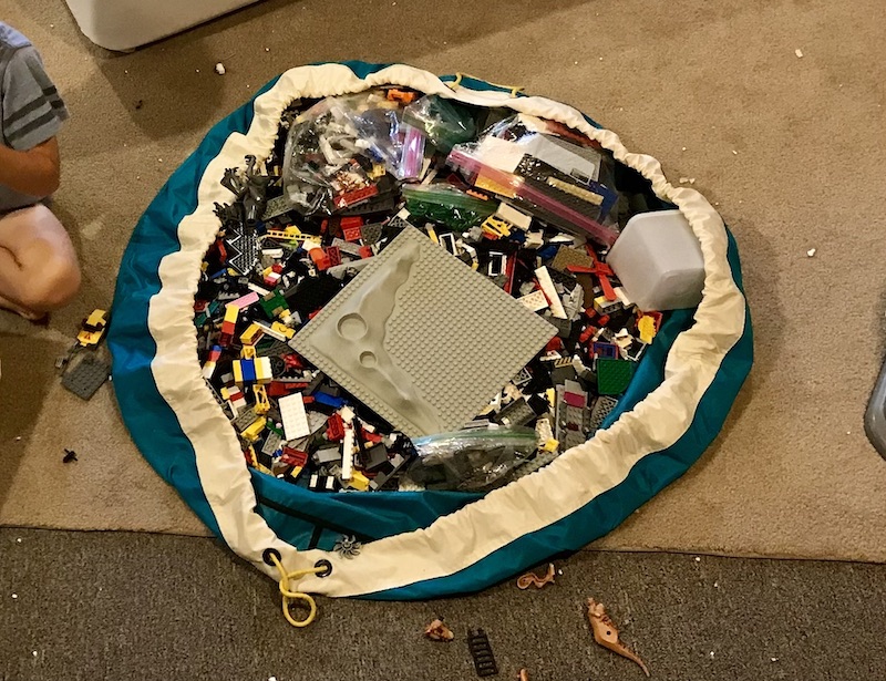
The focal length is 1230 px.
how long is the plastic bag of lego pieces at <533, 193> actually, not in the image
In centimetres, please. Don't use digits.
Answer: Twenty-six centimetres
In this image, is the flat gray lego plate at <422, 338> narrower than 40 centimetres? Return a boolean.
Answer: True
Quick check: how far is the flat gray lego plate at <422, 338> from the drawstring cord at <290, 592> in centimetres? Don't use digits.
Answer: Thirty-nine centimetres
